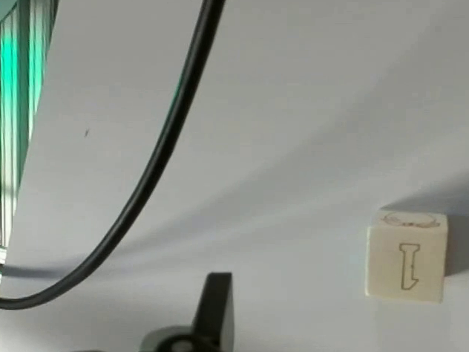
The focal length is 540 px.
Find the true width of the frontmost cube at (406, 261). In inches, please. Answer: roughly 1.2 in
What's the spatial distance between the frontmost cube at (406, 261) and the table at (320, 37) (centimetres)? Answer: Close to 10.1 cm.
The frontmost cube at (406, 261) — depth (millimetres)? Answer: 214 mm from the camera.
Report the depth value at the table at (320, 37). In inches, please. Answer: The table at (320, 37) sits about 9.1 in away.
